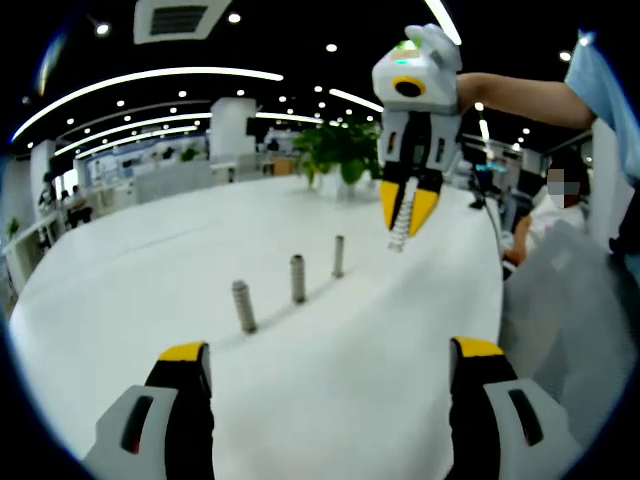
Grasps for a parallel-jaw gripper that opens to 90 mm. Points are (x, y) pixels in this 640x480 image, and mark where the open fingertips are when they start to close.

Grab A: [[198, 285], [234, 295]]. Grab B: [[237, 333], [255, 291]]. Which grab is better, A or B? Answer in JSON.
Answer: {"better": "B", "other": "misses"}

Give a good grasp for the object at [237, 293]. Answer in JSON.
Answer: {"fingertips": [[226, 314], [263, 306]]}

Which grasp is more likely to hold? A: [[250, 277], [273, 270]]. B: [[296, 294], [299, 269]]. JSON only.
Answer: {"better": "B", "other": "misses"}

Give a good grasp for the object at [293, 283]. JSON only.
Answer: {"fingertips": [[280, 290], [313, 272]]}

